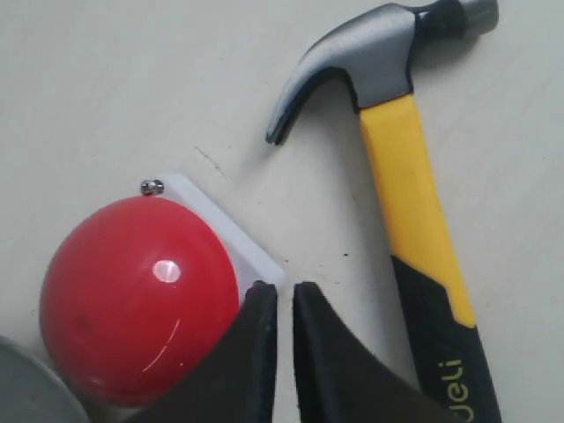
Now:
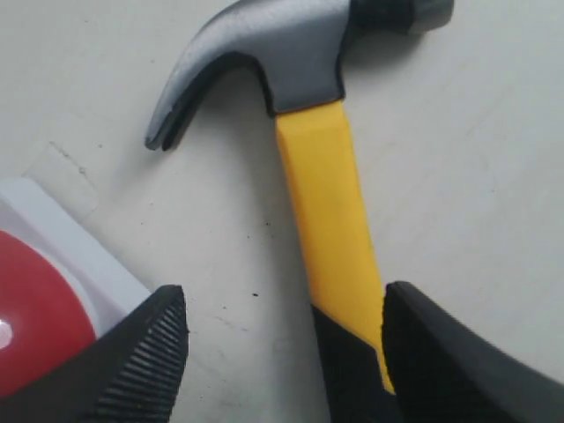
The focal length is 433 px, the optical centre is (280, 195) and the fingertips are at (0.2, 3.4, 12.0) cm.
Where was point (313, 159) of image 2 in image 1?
[389, 140]
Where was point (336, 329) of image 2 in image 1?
[412, 271]
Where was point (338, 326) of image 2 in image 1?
[414, 270]
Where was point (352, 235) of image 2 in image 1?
[423, 198]
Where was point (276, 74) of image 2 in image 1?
[359, 79]
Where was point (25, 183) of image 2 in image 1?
[179, 176]
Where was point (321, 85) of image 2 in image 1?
[394, 83]
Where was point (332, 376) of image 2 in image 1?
[410, 311]
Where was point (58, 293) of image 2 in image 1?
[210, 245]
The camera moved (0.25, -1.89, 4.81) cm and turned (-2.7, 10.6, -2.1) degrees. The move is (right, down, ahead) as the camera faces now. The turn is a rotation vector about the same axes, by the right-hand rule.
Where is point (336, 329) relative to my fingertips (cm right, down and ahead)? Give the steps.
Same point in image 1: (412, 271)
Lens distortion: small
Without the rotation = (412, 271) rotated by (2.7, -10.6, 2.1) degrees = (325, 251)
Disparity in y = 251 - 329 = -78 px
Pixels from centre = 251 - 195 = 56 px
Depth = (focal length × move down - pixels from centre × move ahead) / disparity = (433 × (-1.89) - 56 × 4.81) / (-78) = (-818.37 - 269.36) / (-78) = -1087.73 / (-78) = 13.9 cm
Right of the camera = (x - centre x) × depth / focal length = (336 - 280) × 13.9 / 433 = 1.8 cm
Down from the camera = (y - centre y) × depth / focal length = (329 - 195) × 13.9 / 433 = 4.3 cm
From the fingertips = (right, down, depth) - fingertips = (1.8, 4.3, 13.9) - (0.2, 3.4, 12.0) = (1.6, 0.9, 1.9) cm
Is that point where the fingertips would close? no
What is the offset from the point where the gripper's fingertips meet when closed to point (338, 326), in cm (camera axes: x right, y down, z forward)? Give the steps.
Same point in image 1: (414, 270)
Lens distortion: small
Without the rotation = (414, 270) rotated by (2.7, -10.6, 2.1) degrees = (327, 250)
Disparity in y = 250 - 326 = -76 px
Pixels from centre = 250 - 195 = 55 px
Depth = (focal length × move down - pixels from centre × move ahead) / disparity = (433 × (-1.89) - 55 × 4.81) / (-76) = (-818.37 - 264.55) / (-76) = -1082.92 / (-76) = 14.2 cm
Right of the camera = (x - centre x) × depth / focal length = (338 - 280) × 14.2 / 433 = 1.9 cm
Down from the camera = (y - centre y) × depth / focal length = (326 - 195) × 14.2 / 433 = 4.3 cm
From the fingertips = (right, down, depth) - fingertips = (1.9, 4.3, 14.2) - (0.2, 3.4, 12.0) = (1.7, 0.9, 2.2) cm
Is that point where the fingertips would close? no
